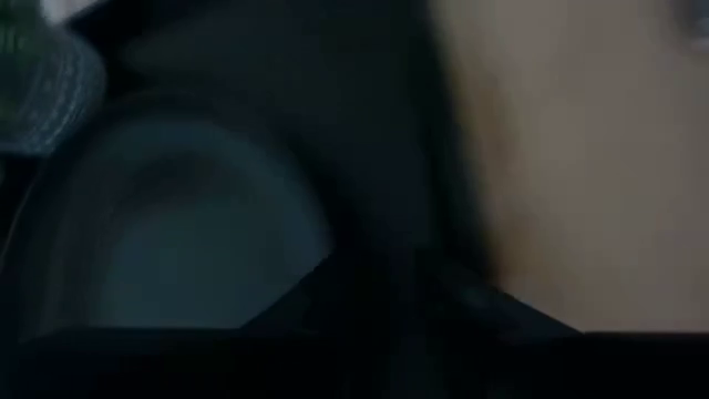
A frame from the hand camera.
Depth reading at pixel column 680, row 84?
About 15.2 cm.
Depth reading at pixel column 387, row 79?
About 19.5 cm.
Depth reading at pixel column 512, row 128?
About 17.4 cm.
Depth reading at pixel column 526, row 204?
About 16.7 cm.
